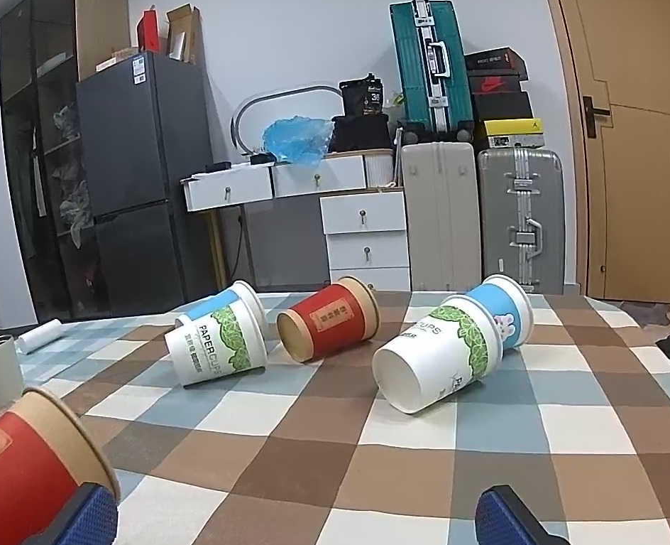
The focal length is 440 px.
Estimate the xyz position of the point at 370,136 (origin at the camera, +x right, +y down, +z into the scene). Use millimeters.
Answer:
(156, -590, 1811)

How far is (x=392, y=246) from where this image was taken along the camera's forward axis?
1.807 meters

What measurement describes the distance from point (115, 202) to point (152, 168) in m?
0.294

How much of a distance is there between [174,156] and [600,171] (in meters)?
2.167

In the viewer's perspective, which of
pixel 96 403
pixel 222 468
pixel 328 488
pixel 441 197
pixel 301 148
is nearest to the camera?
pixel 328 488

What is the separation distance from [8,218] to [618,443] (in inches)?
130.35

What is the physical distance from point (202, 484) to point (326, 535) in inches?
3.66

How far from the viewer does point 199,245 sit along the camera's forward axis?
7.233ft

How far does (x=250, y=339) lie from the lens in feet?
1.253

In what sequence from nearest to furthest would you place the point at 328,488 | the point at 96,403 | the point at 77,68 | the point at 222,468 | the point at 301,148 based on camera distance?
1. the point at 328,488
2. the point at 222,468
3. the point at 96,403
4. the point at 301,148
5. the point at 77,68

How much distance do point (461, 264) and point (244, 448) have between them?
1584 millimetres

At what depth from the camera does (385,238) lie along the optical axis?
180.3cm

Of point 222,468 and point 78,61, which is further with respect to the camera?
point 78,61

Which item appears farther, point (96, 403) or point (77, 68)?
point (77, 68)

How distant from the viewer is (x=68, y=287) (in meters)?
2.421

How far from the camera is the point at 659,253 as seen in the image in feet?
6.314

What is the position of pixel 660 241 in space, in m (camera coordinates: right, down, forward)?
(1.786, -0.284, 1.917)

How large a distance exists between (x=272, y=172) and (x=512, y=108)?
107.8cm

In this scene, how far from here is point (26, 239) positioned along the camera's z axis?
2427 millimetres

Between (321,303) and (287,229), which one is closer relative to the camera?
(321,303)

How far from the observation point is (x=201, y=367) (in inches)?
14.65

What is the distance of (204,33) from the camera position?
89.87 inches

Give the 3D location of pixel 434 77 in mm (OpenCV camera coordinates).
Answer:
(415, -823, 1659)
